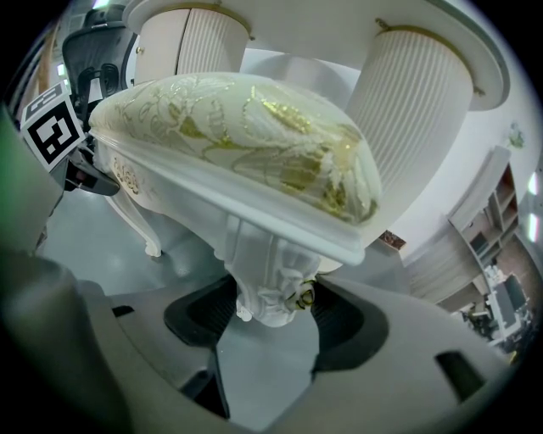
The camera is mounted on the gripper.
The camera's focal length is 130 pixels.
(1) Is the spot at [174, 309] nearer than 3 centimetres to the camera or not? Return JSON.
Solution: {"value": false}
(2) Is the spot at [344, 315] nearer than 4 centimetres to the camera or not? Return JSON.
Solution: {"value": false}
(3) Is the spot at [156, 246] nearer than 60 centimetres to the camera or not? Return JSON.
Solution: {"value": true}
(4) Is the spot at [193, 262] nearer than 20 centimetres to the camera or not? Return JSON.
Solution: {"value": false}
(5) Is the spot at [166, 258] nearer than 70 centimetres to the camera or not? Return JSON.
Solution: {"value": true}
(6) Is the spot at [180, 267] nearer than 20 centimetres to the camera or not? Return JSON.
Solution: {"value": false}
